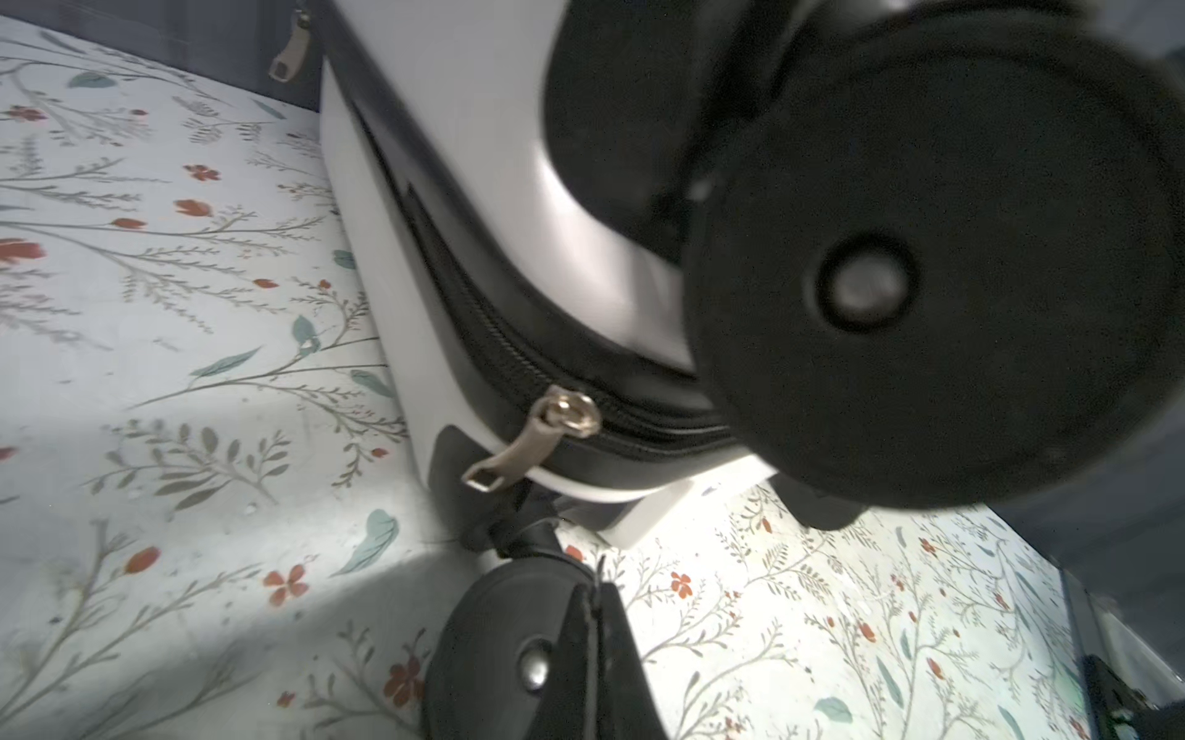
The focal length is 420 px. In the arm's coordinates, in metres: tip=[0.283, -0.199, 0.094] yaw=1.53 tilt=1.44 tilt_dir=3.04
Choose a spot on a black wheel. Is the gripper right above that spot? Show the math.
Black wheel: at (514, 647)
Spot straight below the gripper: (533, 671)
Offset right in the picture ≈ -0.005 m
Offset up in the picture ≈ 0.005 m
Picture right, in the arm's axes = (cos(yaw), sin(yaw)) = (cos(1.53), sin(1.53)) = (0.041, 0.999)
Picture up, in the arm's axes = (-sin(yaw), cos(yaw)) = (-0.999, 0.041)
Move = offset right * picture right + offset up * picture up = -0.005 * (0.041, 0.999) + 0.005 * (-0.999, 0.041) = (-0.005, -0.005) m
New position = tip + move = (0.283, -0.199) + (-0.005, -0.005) = (0.278, -0.204) m
Distance to move = sqrt((-0.005)^2 + (-0.005)^2) = 0.007 m
Lined up (within 0.02 m)? 0.007 < 0.02, so yes
